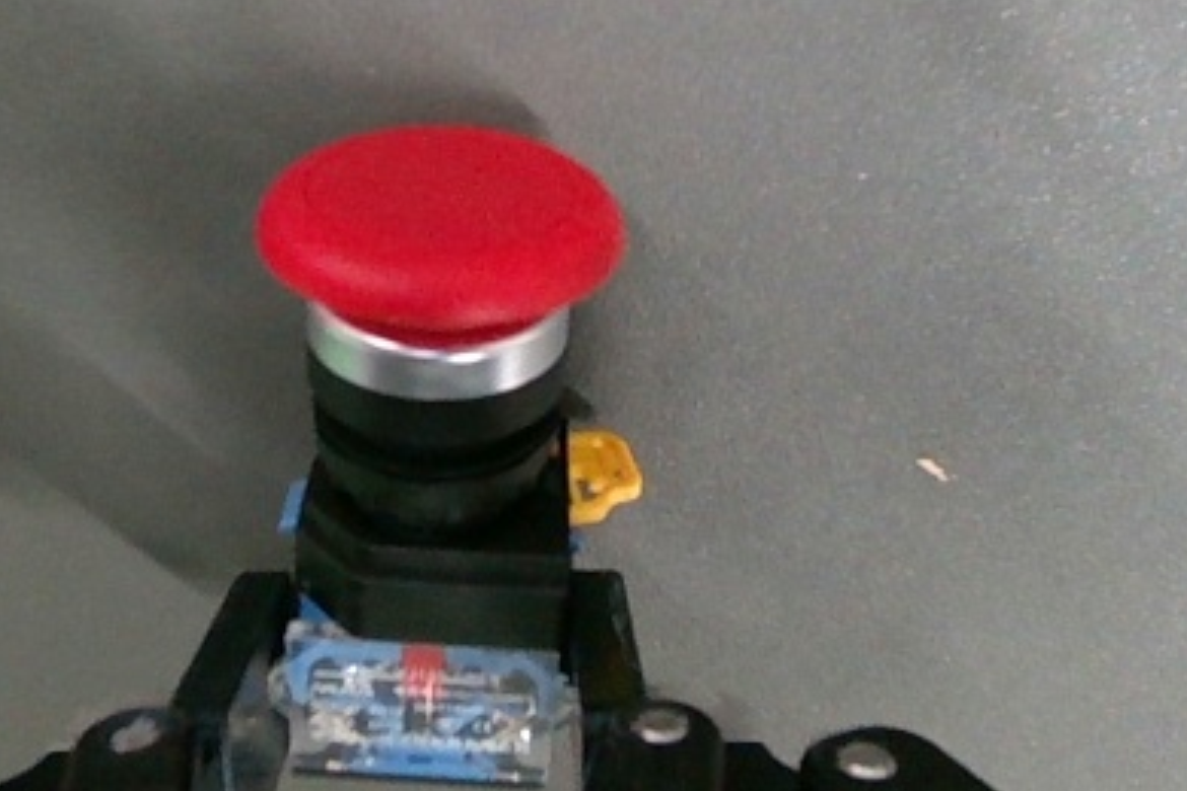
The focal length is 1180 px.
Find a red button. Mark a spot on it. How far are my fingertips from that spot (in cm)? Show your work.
Where the fingertips would meet: at (431, 690), depth ≈ 16.4 cm
Red button: at (430, 232), depth ≈ 11.5 cm
Ahead = object depth - fingertip depth = 11.5 - 16.4 = -4.9 cm
Right of the fingertips ≈ 0.3 cm
Down from the fingertips ≈ -6.3 cm
Straight-line distance = √(ahead² + right² + down²) = √((-4.9)² + 0.3² + (-6.3)²) = 8.0 cm
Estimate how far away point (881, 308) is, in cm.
14.3
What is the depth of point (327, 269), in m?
0.113
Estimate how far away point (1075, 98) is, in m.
0.131
